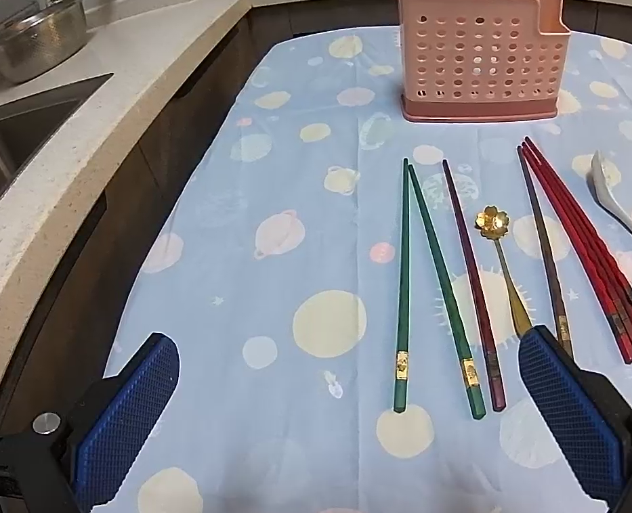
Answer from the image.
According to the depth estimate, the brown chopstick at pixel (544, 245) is 293 millimetres from the camera.
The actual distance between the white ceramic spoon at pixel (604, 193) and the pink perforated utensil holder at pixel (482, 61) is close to 178 millimetres.
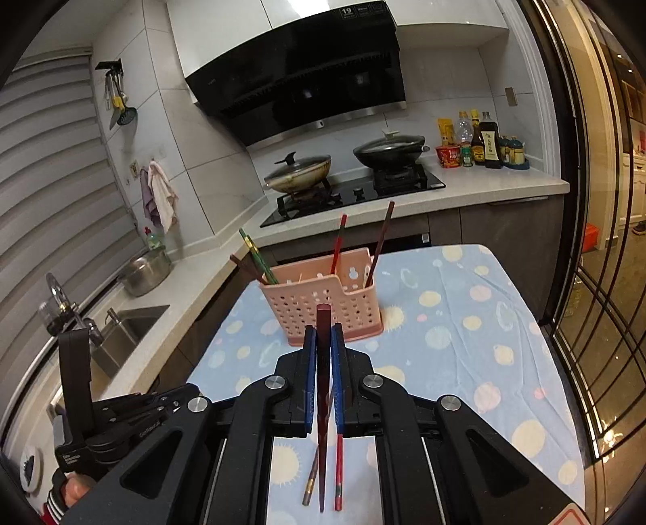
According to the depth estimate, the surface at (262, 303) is 632 millimetres from the camera.
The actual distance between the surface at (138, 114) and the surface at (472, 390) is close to 1379 millimetres.
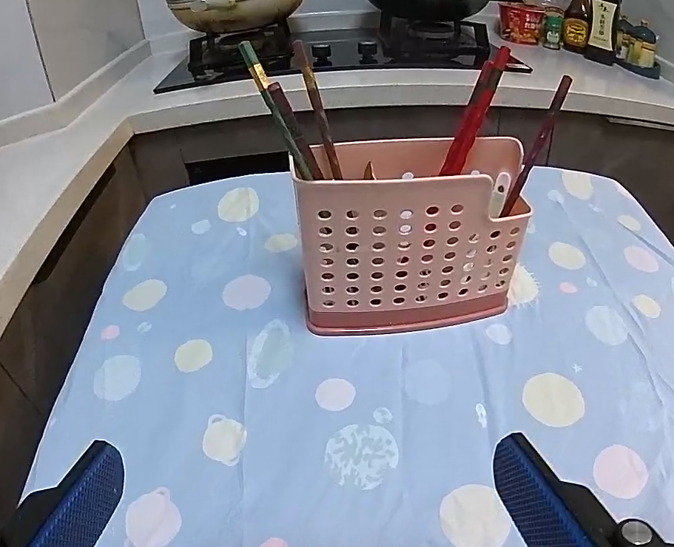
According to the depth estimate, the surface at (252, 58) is 296 millimetres from the camera.
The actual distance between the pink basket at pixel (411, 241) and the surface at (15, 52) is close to 788 millimetres.
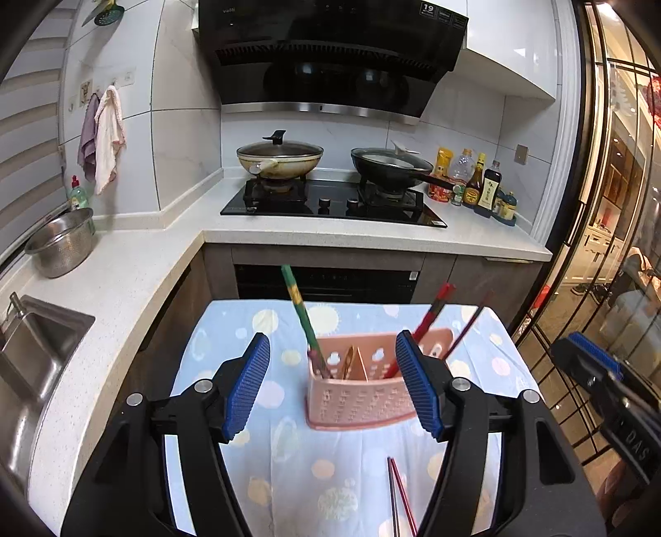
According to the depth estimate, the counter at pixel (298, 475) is 247 millimetres from the camera.
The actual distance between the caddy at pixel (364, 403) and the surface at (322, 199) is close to 653 millimetres.
